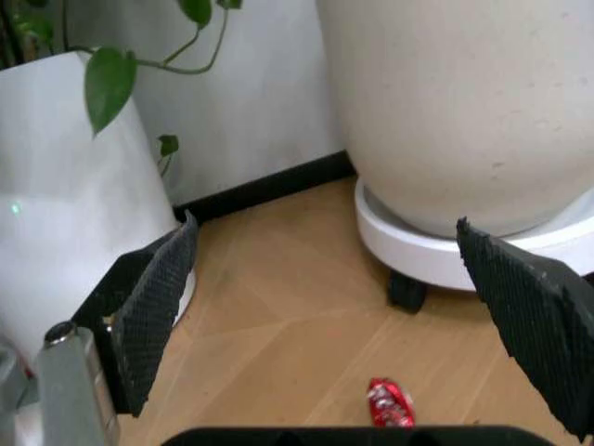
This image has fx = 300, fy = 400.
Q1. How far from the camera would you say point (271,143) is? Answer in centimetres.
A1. around 93.4 cm

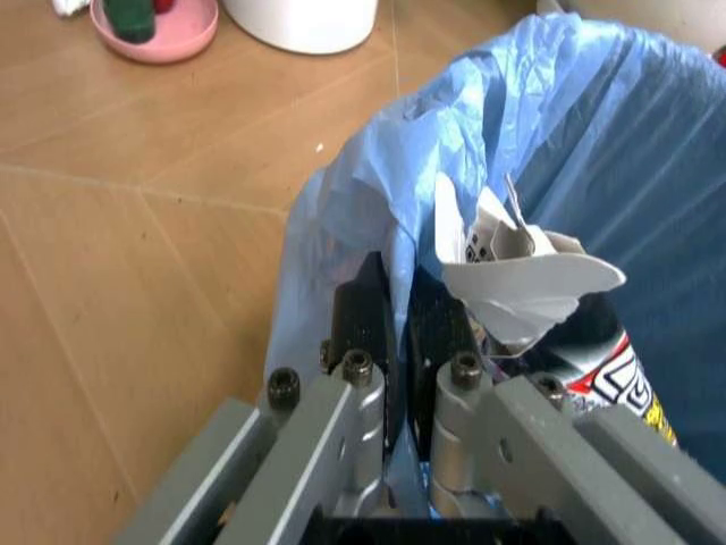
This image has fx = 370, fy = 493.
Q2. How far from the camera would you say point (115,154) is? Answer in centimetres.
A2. around 50.9 cm

